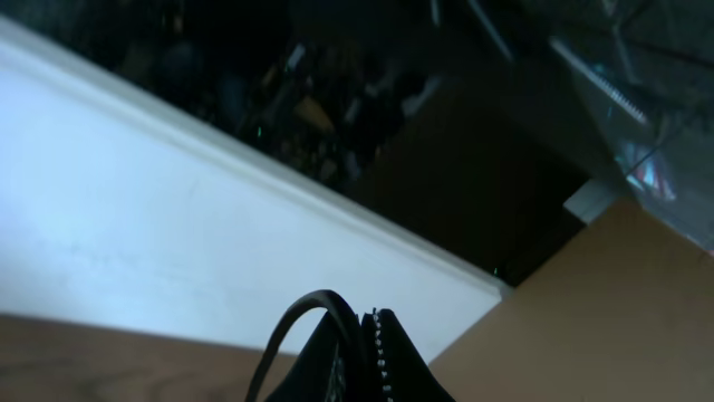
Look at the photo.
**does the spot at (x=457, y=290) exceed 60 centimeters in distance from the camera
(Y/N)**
Y

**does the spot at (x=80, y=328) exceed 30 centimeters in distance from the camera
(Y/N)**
Y

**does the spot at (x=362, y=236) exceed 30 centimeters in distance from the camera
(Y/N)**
Y

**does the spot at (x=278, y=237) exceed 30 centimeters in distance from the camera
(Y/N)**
Y

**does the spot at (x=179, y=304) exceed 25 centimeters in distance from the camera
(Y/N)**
Y

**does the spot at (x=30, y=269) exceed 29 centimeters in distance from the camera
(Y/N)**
Y

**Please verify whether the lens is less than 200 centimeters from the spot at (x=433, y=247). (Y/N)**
Y

